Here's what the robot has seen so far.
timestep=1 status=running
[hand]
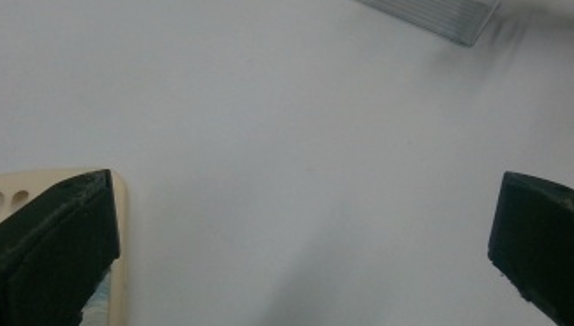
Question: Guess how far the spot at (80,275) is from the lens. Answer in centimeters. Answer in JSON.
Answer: {"estimate_cm": 7.0}

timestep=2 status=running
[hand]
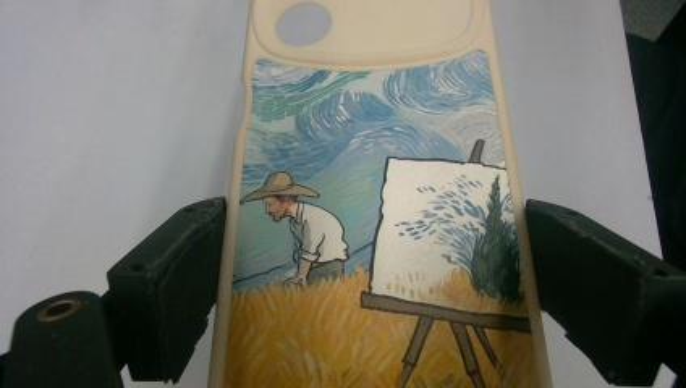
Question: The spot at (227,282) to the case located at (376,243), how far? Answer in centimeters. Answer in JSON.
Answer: {"estimate_cm": 3.4}

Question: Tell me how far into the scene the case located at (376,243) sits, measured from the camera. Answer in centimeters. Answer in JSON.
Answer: {"estimate_cm": 7.9}

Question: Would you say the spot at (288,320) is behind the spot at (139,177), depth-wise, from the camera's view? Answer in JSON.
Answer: {"estimate": false}

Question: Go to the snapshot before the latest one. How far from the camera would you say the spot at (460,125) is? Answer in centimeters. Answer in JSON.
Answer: {"estimate_cm": 27.4}

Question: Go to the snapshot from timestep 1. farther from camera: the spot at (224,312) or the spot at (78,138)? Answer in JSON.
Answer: {"estimate": "spot at (78,138)"}

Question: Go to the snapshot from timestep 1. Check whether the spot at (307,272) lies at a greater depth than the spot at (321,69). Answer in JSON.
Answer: {"estimate": false}

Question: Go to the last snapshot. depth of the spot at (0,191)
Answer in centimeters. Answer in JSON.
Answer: {"estimate_cm": 23.0}

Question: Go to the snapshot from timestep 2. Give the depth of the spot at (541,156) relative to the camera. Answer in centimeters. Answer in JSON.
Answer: {"estimate_cm": 23.2}

